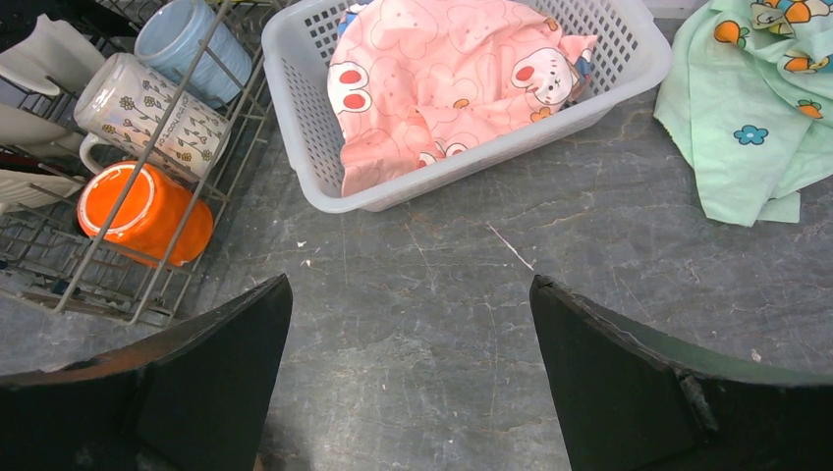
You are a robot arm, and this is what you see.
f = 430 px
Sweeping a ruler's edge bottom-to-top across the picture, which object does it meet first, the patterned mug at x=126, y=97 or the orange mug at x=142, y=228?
the orange mug
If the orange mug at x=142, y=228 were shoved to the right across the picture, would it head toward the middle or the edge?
the middle
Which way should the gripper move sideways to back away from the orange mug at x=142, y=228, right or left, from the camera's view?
right
